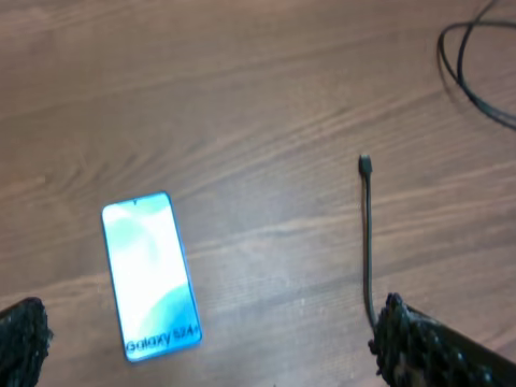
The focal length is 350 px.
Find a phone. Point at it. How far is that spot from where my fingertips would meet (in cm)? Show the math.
Where the fingertips would meet: at (214, 317), depth ~ 9.5 cm
Phone: at (146, 257), depth ~ 35.5 cm
Forward = object depth - fingertip depth = 35.5 - 9.5 = 26.0 cm
Right of the fingertips ~ -7.1 cm
Down from the fingertips ~ 3.1 cm
Straight-line distance = sqrt(forward**2 + right**2 + down**2) = sqrt(26.0**2 + (-7.1)**2 + 3.1**2) = 27.1 cm
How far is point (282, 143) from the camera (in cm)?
41.5
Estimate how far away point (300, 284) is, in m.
0.36
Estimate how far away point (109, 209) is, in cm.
37.1
